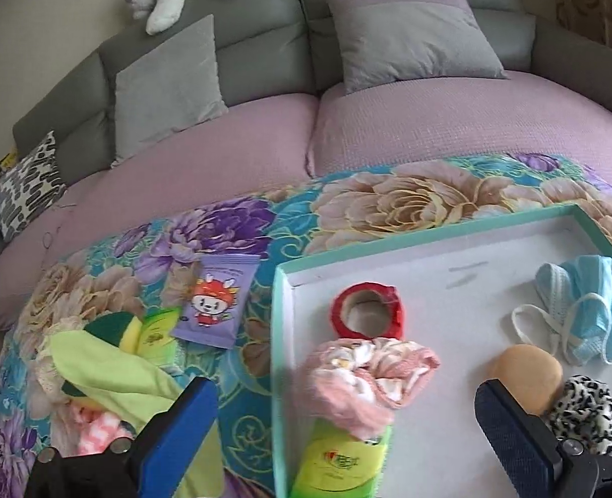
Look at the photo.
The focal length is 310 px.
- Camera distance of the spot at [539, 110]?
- 17 inches
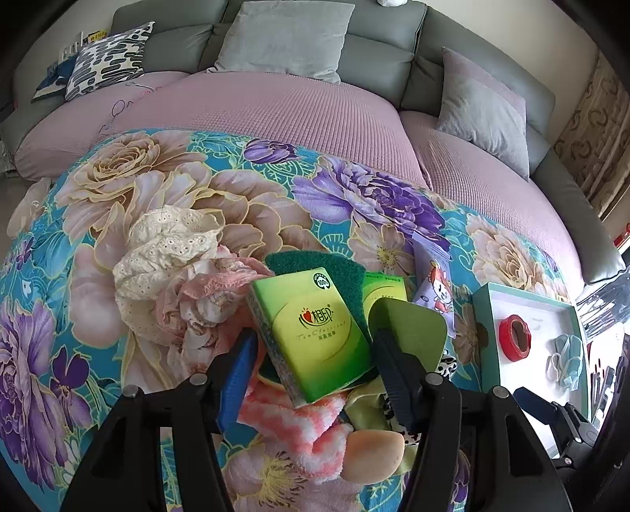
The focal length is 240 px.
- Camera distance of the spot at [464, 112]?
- 20 inches
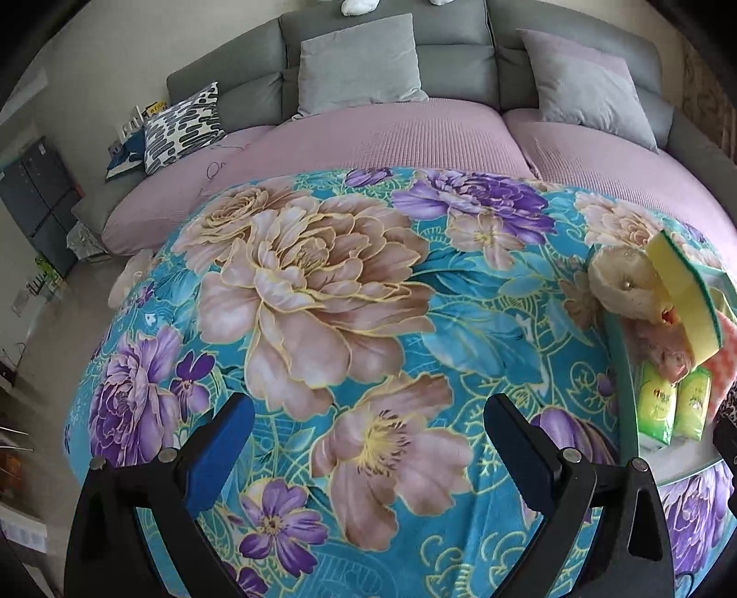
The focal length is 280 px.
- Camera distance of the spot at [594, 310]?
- 8 inches
